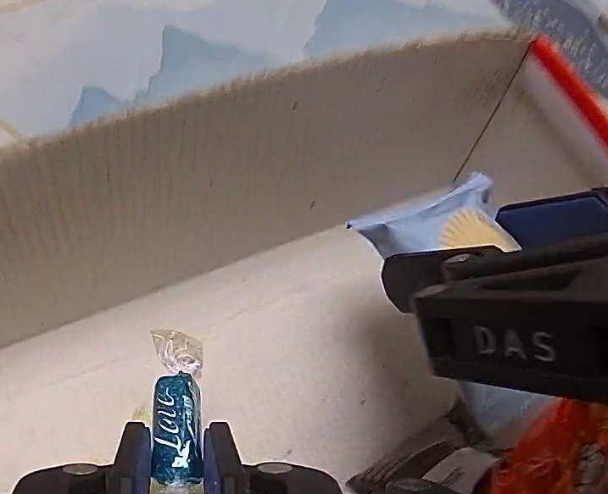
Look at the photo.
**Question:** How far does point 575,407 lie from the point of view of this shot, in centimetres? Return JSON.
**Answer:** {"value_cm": 19.9}

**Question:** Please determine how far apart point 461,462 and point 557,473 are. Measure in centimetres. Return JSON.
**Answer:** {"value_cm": 3.7}

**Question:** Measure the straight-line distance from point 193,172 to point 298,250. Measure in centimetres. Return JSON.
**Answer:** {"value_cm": 8.9}

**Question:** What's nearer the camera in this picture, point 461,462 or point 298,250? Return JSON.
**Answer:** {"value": "point 461,462"}

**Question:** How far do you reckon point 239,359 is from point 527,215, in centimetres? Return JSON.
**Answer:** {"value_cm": 12.8}

